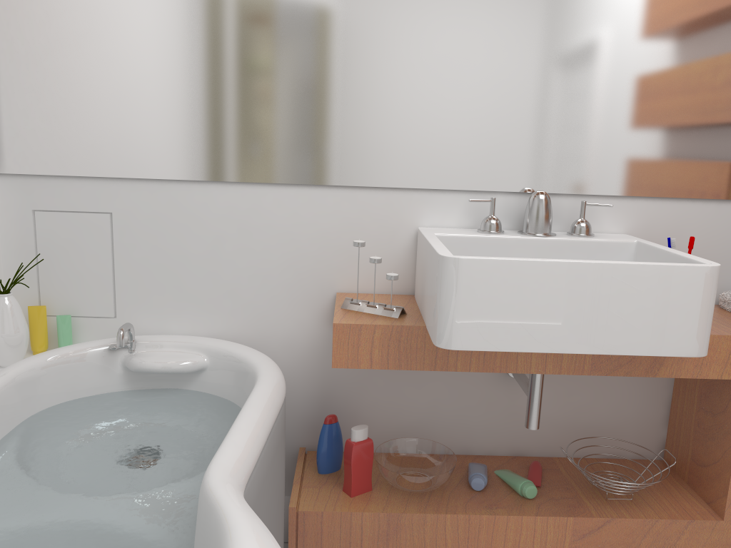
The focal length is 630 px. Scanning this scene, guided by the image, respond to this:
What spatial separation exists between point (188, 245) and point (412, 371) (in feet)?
2.66

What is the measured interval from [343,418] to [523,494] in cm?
60

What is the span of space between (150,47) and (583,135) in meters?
1.30

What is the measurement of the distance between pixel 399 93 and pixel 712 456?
1.40 meters

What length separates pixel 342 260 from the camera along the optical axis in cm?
197

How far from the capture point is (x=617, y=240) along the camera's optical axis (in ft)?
6.04

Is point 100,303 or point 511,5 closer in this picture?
point 511,5

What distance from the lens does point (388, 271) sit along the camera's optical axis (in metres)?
1.98

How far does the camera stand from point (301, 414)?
6.79ft

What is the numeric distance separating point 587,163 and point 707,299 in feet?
2.04

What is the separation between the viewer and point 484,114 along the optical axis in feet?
6.19

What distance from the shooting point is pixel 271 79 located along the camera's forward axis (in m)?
1.86

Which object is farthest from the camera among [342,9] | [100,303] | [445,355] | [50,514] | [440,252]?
[100,303]

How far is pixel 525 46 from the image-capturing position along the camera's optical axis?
185 cm

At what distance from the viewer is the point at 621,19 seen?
1.84 meters

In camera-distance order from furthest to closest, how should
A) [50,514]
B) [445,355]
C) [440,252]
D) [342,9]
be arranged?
[342,9]
[445,355]
[440,252]
[50,514]

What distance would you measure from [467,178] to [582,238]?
38 cm

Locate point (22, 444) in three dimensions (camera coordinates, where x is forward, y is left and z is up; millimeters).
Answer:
(1498, 812, -403)

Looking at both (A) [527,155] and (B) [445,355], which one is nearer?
(B) [445,355]

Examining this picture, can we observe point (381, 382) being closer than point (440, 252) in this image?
No

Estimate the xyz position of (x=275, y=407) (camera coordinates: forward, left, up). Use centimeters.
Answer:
(152, 22, -32)

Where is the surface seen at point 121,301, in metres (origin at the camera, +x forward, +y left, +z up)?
(1.99, 0.77, -0.09)

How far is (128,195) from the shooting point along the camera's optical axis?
1922mm
